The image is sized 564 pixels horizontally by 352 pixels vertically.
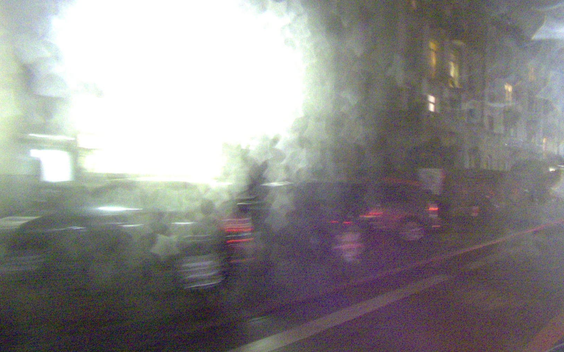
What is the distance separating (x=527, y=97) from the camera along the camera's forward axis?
38831 millimetres

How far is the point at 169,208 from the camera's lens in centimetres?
476

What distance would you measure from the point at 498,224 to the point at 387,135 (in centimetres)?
1039

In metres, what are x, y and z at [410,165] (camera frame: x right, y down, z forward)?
(6.04, -0.45, 16.33)

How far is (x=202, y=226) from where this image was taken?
449 cm

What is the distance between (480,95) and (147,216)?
109 feet

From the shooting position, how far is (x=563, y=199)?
81.3ft

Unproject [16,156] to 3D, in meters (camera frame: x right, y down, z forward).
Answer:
(-8.97, -0.62, 11.62)

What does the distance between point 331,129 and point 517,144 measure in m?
25.5

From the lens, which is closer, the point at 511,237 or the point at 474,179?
the point at 511,237

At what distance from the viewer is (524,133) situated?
38887mm

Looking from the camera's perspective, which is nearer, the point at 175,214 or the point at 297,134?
the point at 175,214

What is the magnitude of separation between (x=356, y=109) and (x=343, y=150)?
8.08 ft

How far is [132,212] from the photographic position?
4.55 metres

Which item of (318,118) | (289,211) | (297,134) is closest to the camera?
(289,211)

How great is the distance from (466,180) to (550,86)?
43677mm

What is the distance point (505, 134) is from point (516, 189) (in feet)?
58.8

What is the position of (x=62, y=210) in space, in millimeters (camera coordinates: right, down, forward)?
(-2987, 448, 4678)

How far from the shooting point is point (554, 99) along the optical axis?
1852 inches

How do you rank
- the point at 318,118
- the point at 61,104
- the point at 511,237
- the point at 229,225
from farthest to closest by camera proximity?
the point at 318,118
the point at 61,104
the point at 511,237
the point at 229,225

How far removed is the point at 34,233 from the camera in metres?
4.78

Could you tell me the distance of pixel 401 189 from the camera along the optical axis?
869 centimetres

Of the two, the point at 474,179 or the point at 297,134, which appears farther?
the point at 297,134
